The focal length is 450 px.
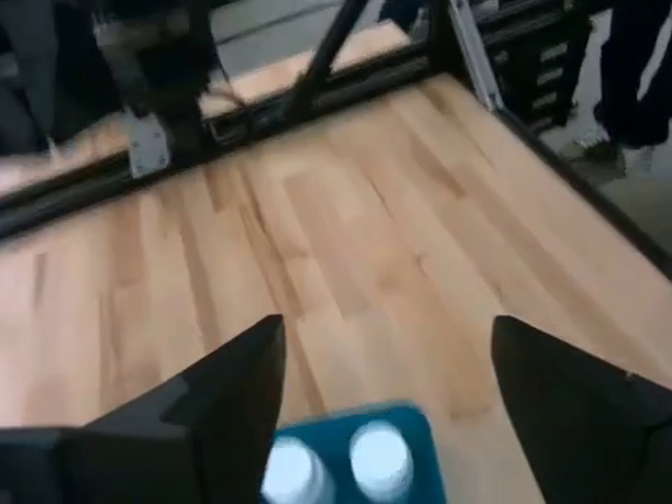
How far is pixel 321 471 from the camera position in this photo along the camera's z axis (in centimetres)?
29.4

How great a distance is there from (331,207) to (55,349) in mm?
321

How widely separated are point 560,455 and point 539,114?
0.794 meters

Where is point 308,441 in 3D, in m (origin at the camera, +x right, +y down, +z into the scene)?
(-0.021, 0.148, 0.352)

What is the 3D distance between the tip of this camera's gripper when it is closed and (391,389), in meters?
0.283

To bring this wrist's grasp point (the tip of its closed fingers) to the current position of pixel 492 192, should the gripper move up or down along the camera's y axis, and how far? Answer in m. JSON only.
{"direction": "up", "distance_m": 0.086}

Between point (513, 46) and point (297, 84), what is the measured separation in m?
0.323

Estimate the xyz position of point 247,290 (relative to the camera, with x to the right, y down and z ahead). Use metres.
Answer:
(-0.090, 0.039, 0.467)

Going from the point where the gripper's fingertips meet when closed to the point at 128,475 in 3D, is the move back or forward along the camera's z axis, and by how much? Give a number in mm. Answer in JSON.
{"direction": "back", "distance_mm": 65}

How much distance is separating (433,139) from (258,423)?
531 mm

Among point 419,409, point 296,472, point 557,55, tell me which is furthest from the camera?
point 557,55

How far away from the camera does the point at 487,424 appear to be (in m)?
0.344

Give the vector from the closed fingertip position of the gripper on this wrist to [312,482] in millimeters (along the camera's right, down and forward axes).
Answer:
(-28, 123, 170)

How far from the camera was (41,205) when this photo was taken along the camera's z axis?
0.600 metres

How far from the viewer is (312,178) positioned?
1.831 ft

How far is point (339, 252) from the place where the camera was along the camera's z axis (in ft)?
1.569

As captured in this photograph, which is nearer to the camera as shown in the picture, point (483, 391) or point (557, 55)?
point (483, 391)

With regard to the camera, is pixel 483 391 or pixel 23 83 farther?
pixel 483 391

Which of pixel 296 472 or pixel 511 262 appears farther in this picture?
pixel 511 262

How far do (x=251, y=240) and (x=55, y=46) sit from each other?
1.109 ft

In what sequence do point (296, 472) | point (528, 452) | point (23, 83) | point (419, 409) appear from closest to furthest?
1. point (528, 452)
2. point (23, 83)
3. point (296, 472)
4. point (419, 409)

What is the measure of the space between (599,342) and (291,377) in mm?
262

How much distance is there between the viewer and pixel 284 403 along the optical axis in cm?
38.4

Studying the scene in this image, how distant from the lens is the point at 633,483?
60 millimetres

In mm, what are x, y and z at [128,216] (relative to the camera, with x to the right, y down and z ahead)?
(-259, -44, 573)

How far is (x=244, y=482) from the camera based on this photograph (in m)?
0.077

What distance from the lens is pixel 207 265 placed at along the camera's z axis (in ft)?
1.636
